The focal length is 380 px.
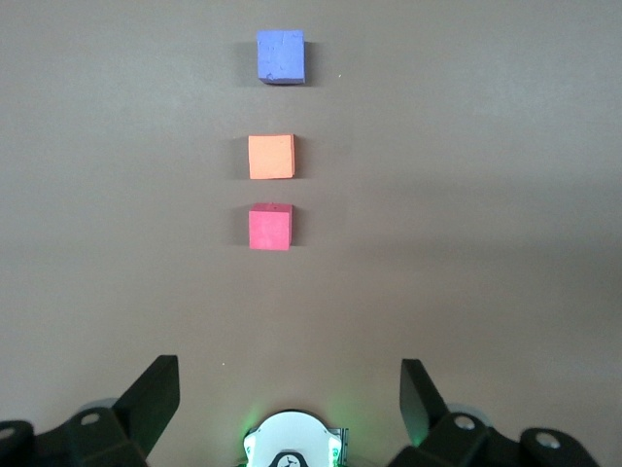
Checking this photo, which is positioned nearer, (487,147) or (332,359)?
(487,147)

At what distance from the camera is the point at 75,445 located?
0.094 meters

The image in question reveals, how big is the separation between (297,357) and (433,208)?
0.355m

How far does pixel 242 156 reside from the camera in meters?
0.588

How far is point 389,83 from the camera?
1.829ft

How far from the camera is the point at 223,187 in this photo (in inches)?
23.69

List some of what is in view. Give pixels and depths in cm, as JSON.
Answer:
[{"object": "purple-blue cube", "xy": [280, 55], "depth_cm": 49.5}, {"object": "orange block", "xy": [271, 156], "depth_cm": 52.6}, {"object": "pinkish-red cube", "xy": [271, 227], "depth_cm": 55.8}]

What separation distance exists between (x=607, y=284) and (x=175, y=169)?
751 mm

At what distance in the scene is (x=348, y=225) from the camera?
61.7 centimetres

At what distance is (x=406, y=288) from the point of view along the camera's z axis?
64.7cm

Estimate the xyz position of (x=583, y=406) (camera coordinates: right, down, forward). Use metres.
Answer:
(0.513, 0.320, 0.710)

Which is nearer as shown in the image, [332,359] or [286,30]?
[286,30]

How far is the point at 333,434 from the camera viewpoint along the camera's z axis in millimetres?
728

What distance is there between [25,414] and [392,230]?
778 mm

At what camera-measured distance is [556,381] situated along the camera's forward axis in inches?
27.41

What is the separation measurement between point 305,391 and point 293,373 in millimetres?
47

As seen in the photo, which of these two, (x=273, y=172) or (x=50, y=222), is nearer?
(x=273, y=172)

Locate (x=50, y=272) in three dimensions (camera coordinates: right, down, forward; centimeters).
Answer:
(-45.5, 6.1, 64.3)
